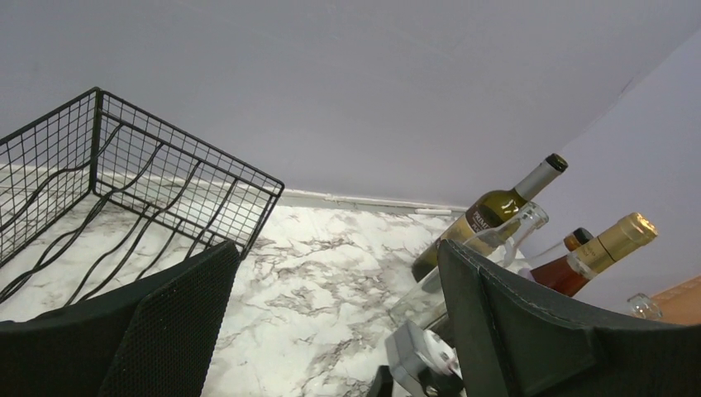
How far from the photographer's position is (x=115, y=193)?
16.98 inches

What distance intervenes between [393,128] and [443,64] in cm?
12.4

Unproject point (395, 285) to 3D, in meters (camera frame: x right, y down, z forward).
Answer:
(0.068, 0.135, 0.584)

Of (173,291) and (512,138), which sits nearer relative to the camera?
(173,291)

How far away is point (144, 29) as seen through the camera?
13.68 inches

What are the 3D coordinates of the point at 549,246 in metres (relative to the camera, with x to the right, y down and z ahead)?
(0.493, 0.111, 0.896)

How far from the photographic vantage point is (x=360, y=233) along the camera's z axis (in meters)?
0.628

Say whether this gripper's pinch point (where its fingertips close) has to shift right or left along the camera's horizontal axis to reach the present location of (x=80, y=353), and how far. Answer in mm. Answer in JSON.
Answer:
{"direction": "left", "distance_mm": 40}

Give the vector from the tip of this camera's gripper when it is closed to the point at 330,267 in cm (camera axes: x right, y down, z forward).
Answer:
(-2.8, 7.8, 38.9)

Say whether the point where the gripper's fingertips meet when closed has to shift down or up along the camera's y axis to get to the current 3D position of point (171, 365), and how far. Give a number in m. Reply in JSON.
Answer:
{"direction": "down", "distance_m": 0.024}

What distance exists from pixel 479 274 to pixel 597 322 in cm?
4.2

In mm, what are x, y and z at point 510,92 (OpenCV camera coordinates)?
(278, -196, 630)

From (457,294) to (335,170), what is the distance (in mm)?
506

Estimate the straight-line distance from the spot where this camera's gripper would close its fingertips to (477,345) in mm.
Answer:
65

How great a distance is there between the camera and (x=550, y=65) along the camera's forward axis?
61.2cm

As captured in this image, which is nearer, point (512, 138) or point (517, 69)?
point (517, 69)

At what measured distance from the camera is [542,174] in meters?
0.479

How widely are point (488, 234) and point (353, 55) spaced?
280 mm

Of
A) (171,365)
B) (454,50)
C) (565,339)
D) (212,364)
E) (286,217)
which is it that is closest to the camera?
(565,339)

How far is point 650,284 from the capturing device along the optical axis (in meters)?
0.728

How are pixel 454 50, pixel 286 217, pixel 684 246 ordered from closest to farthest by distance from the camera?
pixel 454 50 < pixel 286 217 < pixel 684 246

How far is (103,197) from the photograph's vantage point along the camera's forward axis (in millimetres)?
416

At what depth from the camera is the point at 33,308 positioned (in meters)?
0.319

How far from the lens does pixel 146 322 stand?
0.266ft

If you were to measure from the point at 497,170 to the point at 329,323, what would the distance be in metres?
0.565

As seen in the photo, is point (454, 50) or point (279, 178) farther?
point (279, 178)

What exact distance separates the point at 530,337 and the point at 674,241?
869mm
